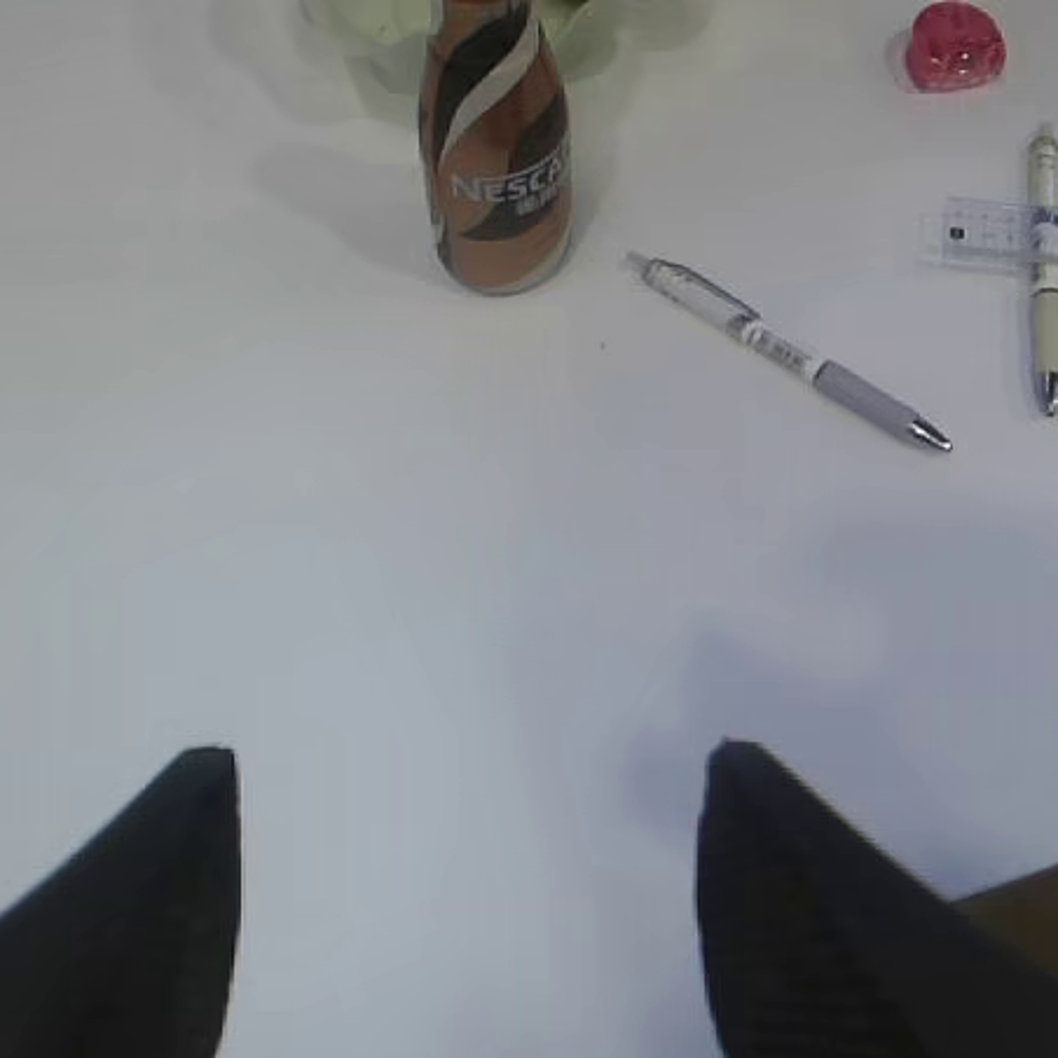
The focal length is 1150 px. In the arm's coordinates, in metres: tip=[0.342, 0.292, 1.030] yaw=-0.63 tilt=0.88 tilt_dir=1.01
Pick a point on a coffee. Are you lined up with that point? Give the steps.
Coffee: at (495, 143)
Where the gripper would land, going straight down: (528, 1055)
Error right in the picture ≈ -0.002 m
Error up in the picture ≈ 0.289 m
Picture right, in the arm's axes = (cos(yaw), sin(yaw)) = (cos(-0.63), sin(-0.63)) = (0.808, -0.589)
Picture up, in the arm's axes = (-sin(yaw), cos(yaw)) = (0.589, 0.808)
Move = error right · picture right + error up · picture up = -0.002 · (0.808, -0.589) + 0.289 · (0.589, 0.808) = (0.169, 0.235) m
Target = tip + move = (0.342, 0.292) + (0.169, 0.235) = (0.511, 0.527) m
Distance to move = √(0.169² + 0.235²) = 0.289 m
Lined up (within 0.02 m)? 0.289 ≥ 0.02, so no
